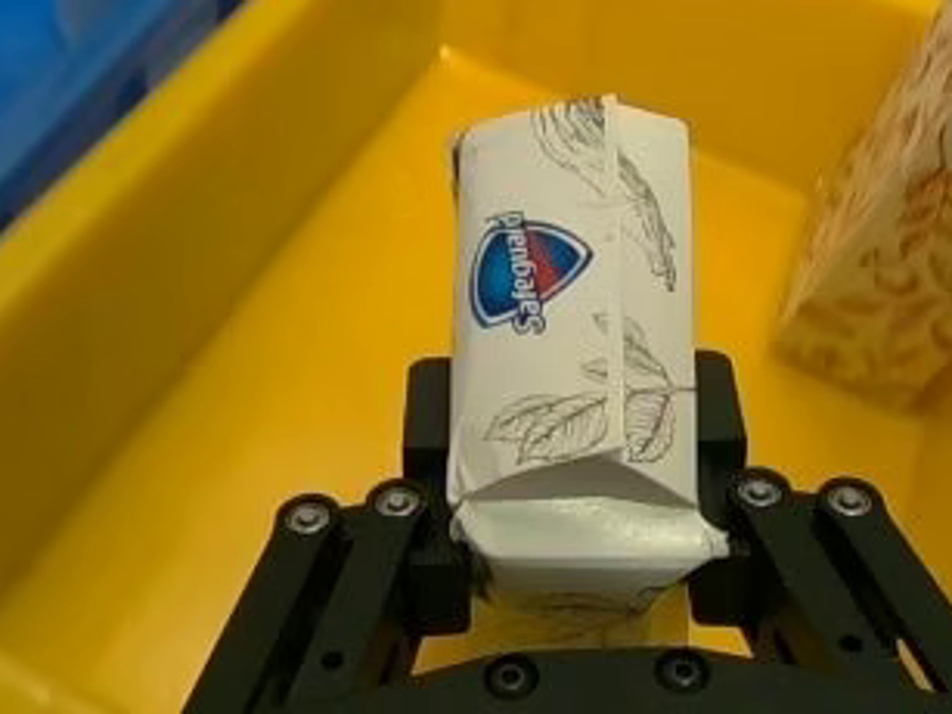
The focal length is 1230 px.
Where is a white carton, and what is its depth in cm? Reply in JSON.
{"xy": [572, 485], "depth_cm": 15.4}
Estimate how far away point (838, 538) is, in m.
0.151
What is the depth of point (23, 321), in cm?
19.3
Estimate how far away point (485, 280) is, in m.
0.165
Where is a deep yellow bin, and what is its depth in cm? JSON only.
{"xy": [1, 544], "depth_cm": 21.5}
